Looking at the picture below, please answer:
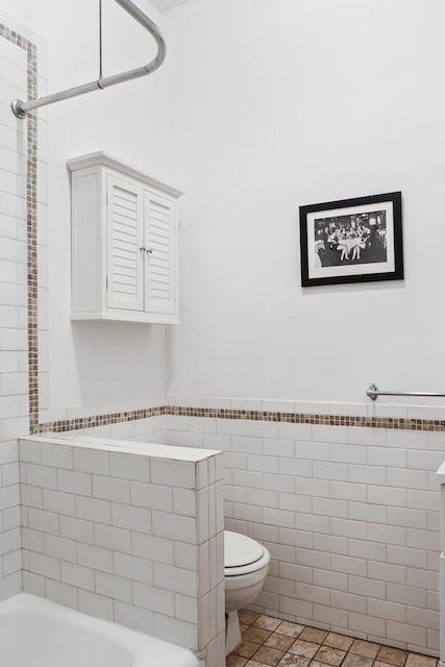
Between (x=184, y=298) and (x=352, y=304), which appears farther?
(x=184, y=298)

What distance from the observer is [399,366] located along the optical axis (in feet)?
7.09

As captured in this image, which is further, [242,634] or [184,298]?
[184,298]

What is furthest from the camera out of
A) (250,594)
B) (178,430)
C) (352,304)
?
(178,430)

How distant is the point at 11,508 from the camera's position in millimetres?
1884

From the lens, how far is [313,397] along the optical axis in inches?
92.5

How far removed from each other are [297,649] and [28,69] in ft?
8.53

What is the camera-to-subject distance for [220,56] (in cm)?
272

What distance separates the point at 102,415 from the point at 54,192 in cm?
98

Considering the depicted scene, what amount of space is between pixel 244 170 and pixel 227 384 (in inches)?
42.0

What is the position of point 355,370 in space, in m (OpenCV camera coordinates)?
(0.60, 0.17, 2.25)

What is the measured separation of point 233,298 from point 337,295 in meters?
0.54

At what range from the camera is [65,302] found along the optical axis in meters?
2.18

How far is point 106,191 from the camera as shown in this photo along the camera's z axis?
2.18 meters

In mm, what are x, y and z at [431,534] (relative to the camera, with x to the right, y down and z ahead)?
(868, 833, 2024)

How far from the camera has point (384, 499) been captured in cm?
213

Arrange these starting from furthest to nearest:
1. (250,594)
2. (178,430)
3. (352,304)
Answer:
(178,430) > (352,304) > (250,594)

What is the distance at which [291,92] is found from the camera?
250cm

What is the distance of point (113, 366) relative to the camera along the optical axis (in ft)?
7.97

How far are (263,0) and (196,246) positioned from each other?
1196mm

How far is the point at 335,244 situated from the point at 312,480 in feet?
3.55

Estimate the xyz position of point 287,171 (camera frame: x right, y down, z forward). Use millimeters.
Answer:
(309, -759, 2487)
